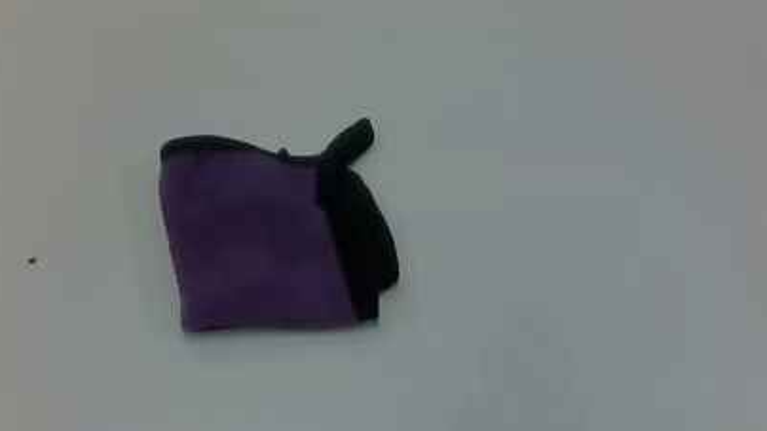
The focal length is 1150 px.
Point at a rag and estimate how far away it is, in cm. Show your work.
Position in the image: (264, 243)
Edge pixels: (167, 242), (384, 220)
Span in the image = √((384 − 167)² + (242 − 220)²) = 218 px
Real span ≈ 10.9 cm
Distance from the camera = focal length × real span / span in the image = 1150 × 10.9 / 218 = 57.5 cm
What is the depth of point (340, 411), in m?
0.536
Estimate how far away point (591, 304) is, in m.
0.566
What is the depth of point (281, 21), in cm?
67.0
